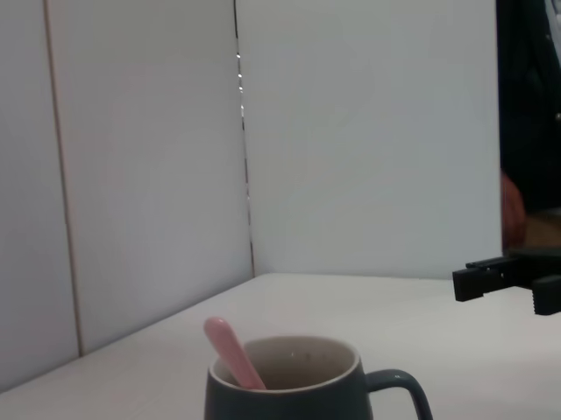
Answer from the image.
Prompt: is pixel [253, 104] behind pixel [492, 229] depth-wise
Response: yes

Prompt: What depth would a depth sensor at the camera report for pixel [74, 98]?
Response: 565 millimetres

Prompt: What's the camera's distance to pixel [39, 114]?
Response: 527 millimetres

